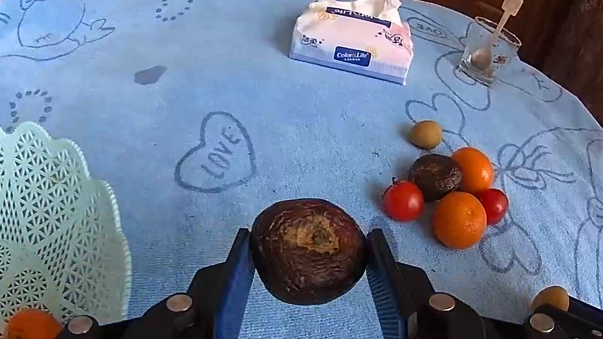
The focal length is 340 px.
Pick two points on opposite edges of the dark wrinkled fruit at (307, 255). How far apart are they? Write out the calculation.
Real size ≈ 3.7 cm
Endpoints: (303, 198), (312, 304)
Size in pixels = √((312 − 303)² + (304 − 198)²) = 106 px
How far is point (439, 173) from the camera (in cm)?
23.5
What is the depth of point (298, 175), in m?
0.244
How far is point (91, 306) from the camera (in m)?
0.133
